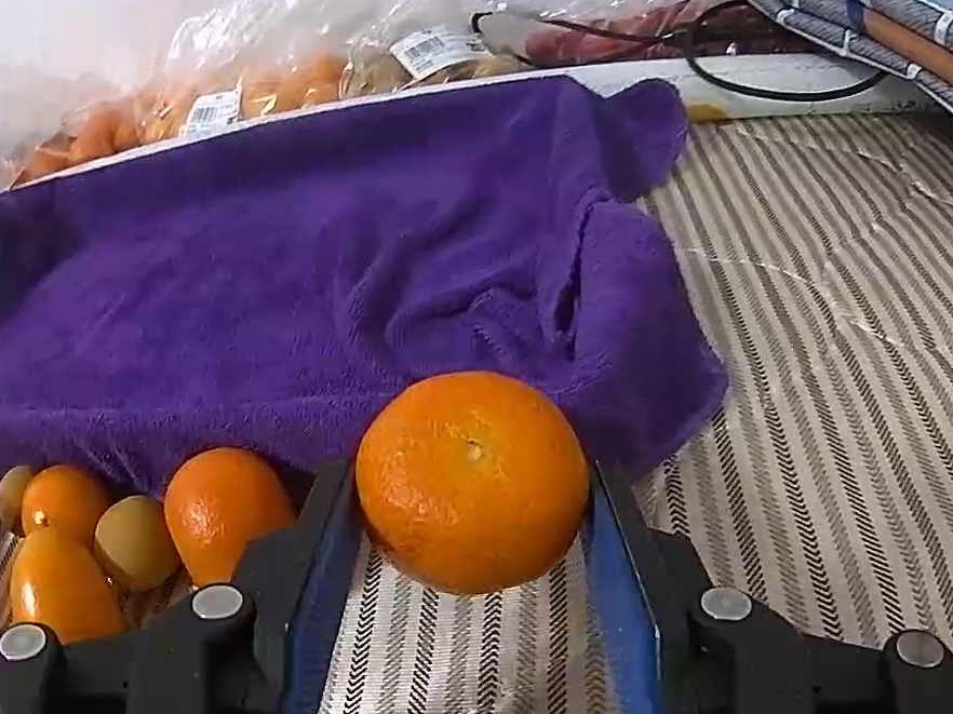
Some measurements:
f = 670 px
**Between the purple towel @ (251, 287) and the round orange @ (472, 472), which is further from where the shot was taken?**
The purple towel sits farther back.

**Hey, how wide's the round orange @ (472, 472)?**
Maybe 3.7 cm.

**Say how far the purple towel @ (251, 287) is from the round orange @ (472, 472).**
About 19.6 cm apart.

